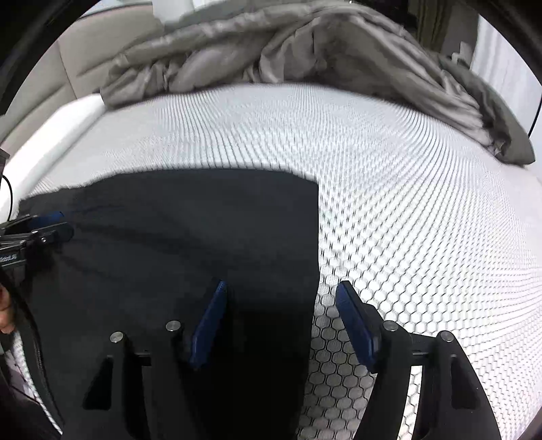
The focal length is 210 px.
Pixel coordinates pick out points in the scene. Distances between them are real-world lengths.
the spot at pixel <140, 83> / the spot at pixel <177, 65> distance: 0.16 metres.
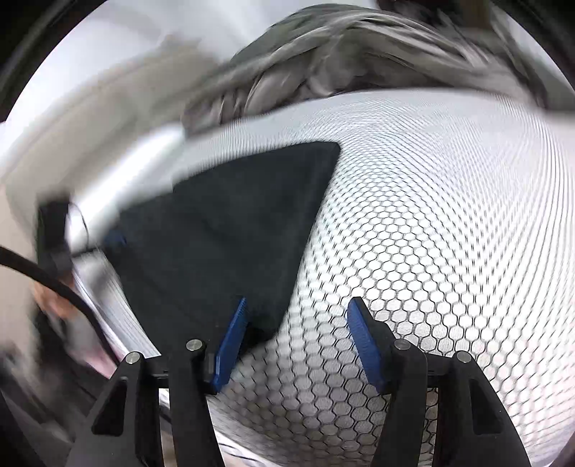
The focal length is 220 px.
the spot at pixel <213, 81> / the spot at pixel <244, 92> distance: 0.13 metres.
